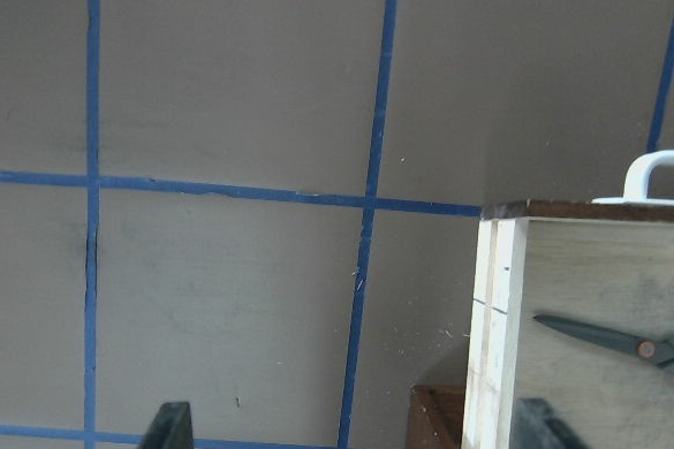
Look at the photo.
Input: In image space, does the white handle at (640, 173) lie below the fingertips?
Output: no
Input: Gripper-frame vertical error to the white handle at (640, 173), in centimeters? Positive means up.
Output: 6.4
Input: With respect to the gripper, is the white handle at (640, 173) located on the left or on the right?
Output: right
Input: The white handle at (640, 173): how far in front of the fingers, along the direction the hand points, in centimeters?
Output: 18.7
